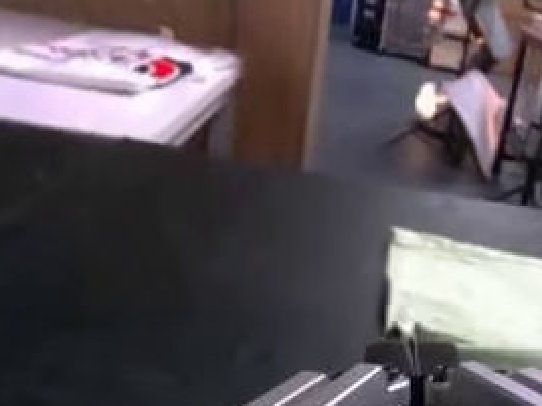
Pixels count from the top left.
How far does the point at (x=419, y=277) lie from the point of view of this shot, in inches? 17.8
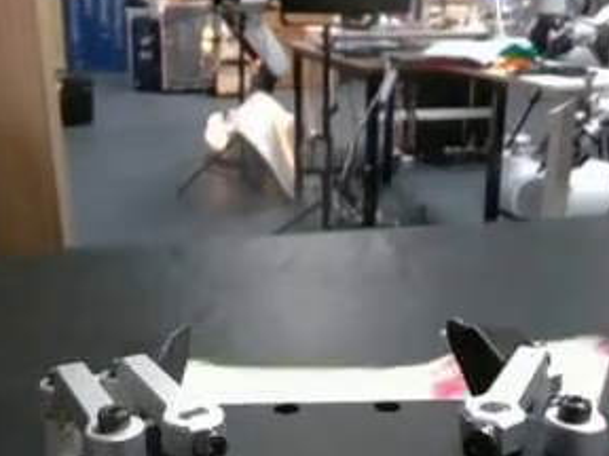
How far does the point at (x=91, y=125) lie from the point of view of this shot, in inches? 198.5
